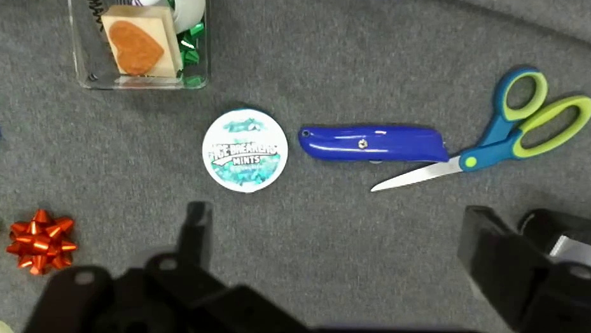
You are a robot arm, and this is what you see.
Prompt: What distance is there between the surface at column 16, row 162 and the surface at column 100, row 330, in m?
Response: ~0.399 m

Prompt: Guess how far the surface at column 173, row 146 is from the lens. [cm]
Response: ~43.5 cm

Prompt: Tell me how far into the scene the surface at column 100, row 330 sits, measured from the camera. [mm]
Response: ~99 mm

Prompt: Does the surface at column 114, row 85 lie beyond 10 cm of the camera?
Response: yep

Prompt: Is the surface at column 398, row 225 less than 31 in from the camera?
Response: yep

